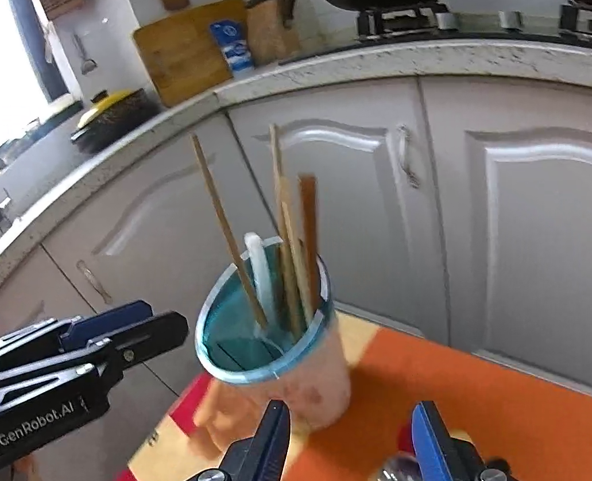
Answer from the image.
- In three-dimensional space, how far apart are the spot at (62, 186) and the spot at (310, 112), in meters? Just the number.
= 0.531
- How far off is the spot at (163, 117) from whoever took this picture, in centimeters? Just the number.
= 68.3
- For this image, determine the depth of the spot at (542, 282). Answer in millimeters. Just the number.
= 474
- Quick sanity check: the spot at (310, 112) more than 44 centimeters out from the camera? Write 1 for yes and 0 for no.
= 1
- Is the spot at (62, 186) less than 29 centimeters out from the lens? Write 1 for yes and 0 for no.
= 0
